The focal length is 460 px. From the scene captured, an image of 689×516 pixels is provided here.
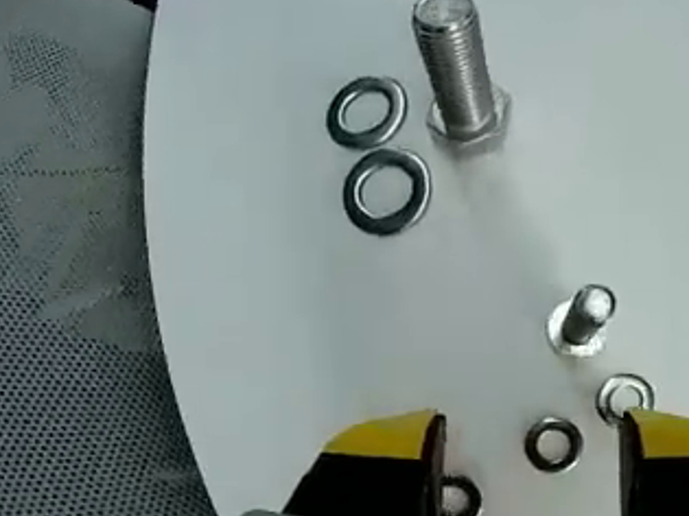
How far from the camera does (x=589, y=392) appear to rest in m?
0.13

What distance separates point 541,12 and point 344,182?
11.9 cm

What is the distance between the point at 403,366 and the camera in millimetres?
162

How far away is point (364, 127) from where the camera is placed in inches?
7.56

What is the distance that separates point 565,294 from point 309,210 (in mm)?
106

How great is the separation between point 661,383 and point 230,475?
172mm

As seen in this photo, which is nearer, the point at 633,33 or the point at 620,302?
the point at 620,302

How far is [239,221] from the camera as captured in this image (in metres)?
0.20

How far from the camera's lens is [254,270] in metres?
0.20

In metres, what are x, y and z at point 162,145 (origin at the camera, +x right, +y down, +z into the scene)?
(-0.106, -0.058, 0.242)

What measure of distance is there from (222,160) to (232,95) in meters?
0.04

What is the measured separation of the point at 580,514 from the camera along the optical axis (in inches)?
4.93

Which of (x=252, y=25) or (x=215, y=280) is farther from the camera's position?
(x=252, y=25)

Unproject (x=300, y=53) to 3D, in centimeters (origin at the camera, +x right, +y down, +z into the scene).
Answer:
(-2.8, -10.1, 22.0)

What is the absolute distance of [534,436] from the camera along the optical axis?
13.5cm

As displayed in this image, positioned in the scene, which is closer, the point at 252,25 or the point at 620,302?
the point at 620,302

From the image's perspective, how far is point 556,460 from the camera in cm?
13.3

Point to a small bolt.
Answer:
[585,322]

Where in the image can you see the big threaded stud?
(456, 66)
